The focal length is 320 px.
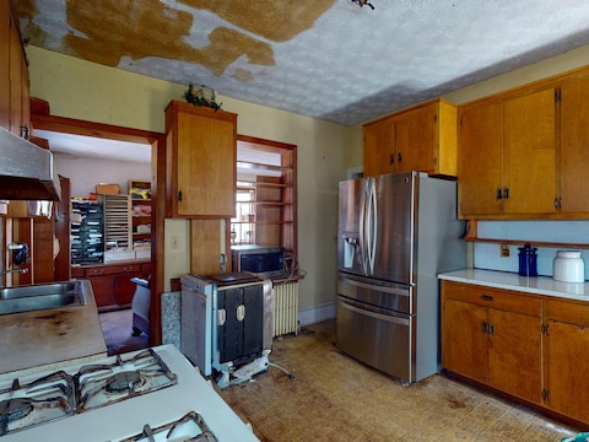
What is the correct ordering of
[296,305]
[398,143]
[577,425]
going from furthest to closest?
1. [296,305]
2. [398,143]
3. [577,425]

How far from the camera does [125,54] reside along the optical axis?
2.57 metres

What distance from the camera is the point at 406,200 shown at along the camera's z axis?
252cm

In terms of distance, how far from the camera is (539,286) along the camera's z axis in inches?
82.0

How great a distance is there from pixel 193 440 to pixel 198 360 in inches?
84.1

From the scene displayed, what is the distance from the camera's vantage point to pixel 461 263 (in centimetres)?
288

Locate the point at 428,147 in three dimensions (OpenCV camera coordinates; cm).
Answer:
(116, -63, 269)

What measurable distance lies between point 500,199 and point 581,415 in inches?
58.7

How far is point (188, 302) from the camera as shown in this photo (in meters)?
2.91

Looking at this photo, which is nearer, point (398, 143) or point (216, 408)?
point (216, 408)

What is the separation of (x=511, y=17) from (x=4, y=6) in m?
2.65

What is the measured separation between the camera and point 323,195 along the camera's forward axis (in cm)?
416

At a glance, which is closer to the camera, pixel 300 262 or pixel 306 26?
pixel 306 26

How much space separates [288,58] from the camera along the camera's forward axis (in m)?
2.56

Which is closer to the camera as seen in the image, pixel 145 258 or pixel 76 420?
pixel 76 420

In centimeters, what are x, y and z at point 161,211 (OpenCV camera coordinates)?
(-122, -9, 303)

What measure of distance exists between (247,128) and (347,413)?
9.32 feet

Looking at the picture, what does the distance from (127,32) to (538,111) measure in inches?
117

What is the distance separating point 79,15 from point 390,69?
7.42 feet

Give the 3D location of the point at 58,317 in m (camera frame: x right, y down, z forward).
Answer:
(-1.20, 0.49, 1.70)

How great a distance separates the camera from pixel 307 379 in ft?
8.73

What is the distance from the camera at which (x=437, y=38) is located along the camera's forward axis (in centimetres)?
221

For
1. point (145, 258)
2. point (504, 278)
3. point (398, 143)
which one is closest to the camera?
point (504, 278)
